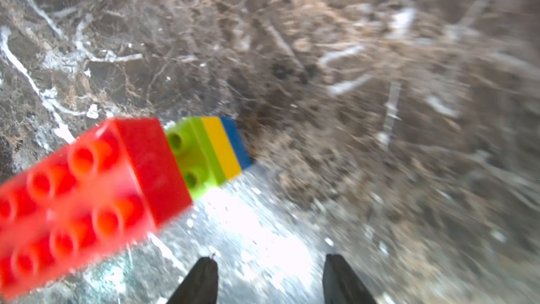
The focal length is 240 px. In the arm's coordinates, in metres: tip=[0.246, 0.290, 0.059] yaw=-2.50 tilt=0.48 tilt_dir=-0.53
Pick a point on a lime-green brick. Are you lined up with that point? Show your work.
Lime-green brick: pixel (192, 149)
Where the gripper would land: (288, 220)
Gap right in the image ≈ -0.035 m
Gap up in the image ≈ 0.044 m
Image right, in the arm's axes = (cos(yaw), sin(yaw)) = (cos(-2.50), sin(-2.50)) = (-0.801, -0.598)
Image up, in the arm's axes = (-sin(yaw), cos(yaw)) = (0.598, -0.801)
Move = gap right * image right + gap up * image up = -0.035 * (-0.801, -0.598) + 0.044 * (0.598, -0.801) = (0.054, -0.014) m
New position = tip + move = (0.246, 0.290) + (0.054, -0.014) = (0.300, 0.276) m
Distance to move = sqrt(0.054^2 + (-0.014)^2) = 0.056 m
Lined up (within 0.02 m)? 0.056 >= 0.02, so no
